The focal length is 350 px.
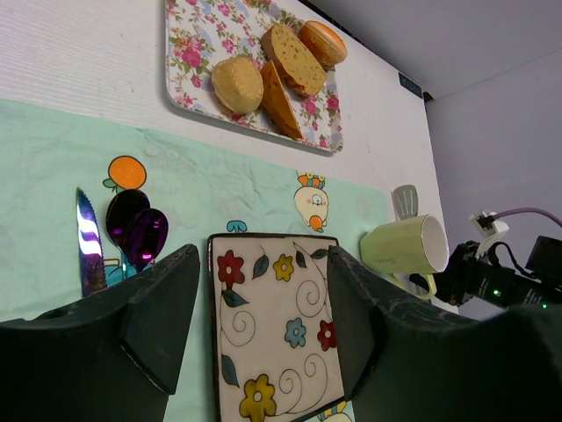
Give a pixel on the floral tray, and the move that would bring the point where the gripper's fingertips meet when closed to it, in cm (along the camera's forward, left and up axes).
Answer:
(183, 79), offset (24.1, 9.8, 17.0)

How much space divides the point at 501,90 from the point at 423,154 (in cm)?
23.0

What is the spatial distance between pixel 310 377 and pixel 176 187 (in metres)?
0.276

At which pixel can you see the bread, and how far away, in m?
[238,84], 0.393 m

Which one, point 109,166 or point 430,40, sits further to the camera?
point 430,40

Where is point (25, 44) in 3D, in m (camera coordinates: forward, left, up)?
(0.295, 0.215, 0.147)

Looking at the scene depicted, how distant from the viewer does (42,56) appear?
30.2cm

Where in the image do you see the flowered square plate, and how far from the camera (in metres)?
(272, 334), 0.397 metres

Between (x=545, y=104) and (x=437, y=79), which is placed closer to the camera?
(x=545, y=104)

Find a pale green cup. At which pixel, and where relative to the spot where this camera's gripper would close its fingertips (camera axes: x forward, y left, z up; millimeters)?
(399,246), offset (336, -183, -29)

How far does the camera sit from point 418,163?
757 mm

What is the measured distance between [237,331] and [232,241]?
0.316 feet

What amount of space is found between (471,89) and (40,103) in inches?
34.92

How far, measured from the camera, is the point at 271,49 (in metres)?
0.469

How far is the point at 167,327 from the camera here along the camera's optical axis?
0.106 m

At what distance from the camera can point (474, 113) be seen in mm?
817

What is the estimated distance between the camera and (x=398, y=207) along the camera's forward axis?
64.9 centimetres

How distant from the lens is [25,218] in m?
0.271

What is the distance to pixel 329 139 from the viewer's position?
1.811 ft

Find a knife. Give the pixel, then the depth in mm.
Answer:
(88, 243), 297 mm

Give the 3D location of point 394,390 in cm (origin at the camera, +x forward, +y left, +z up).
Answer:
(6.7, -2.4, -3.5)

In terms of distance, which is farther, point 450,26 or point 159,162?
point 450,26
